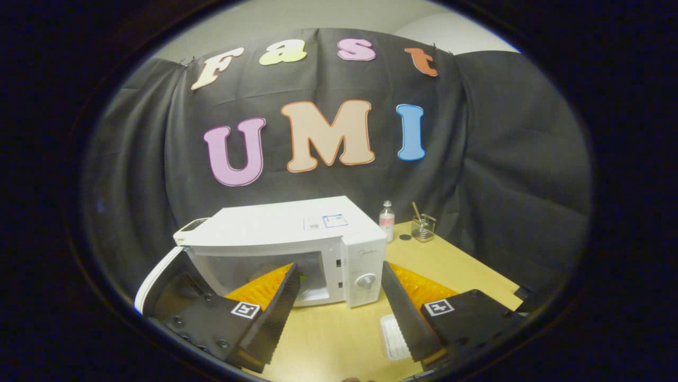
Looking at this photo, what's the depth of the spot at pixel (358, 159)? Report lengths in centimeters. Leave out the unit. 68.9
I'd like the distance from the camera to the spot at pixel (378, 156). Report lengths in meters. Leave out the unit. 0.701
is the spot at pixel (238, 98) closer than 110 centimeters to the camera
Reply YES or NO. YES
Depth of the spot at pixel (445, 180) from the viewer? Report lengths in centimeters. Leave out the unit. 80.1
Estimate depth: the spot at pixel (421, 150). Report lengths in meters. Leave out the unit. 0.724
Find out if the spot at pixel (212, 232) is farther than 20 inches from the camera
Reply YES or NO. NO
